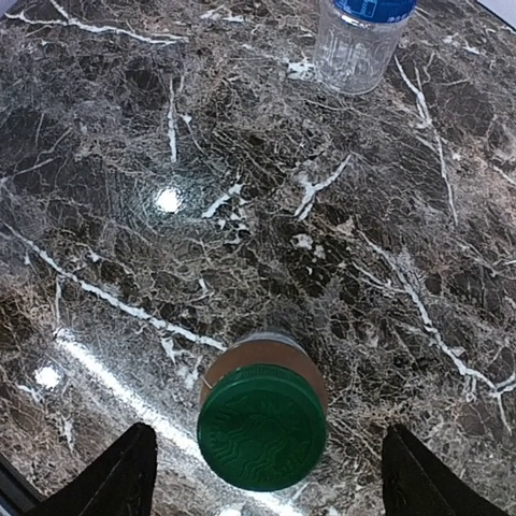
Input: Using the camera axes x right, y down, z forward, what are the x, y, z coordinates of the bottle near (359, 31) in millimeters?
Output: (64, -158, 217)
